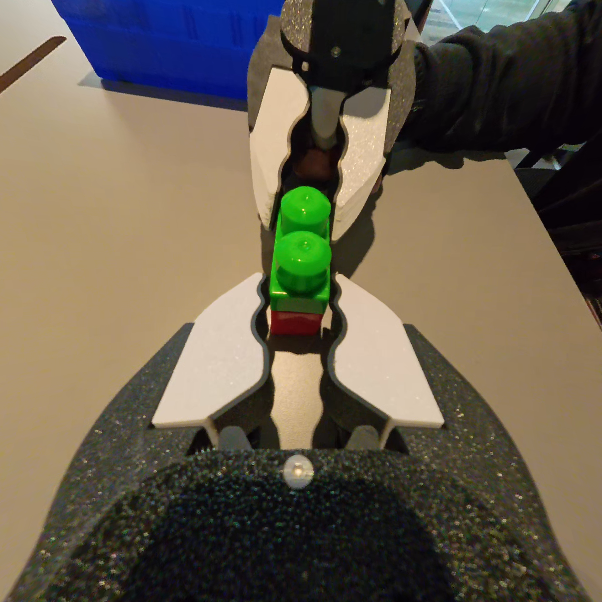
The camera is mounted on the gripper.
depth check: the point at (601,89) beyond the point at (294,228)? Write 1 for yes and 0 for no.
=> 1
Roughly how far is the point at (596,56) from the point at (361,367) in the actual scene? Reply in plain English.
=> Just about 408 mm.
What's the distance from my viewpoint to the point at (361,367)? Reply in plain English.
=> Close to 77 mm.
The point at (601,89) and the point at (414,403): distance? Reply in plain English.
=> approx 409 mm
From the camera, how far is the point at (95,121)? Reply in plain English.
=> The camera is 269 mm from the point at (95,121).
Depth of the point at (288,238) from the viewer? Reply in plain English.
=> It's 120 mm away.
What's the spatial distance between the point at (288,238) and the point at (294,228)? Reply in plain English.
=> About 15 mm, straight-line.
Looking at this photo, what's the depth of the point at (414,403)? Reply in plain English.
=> 68 mm.
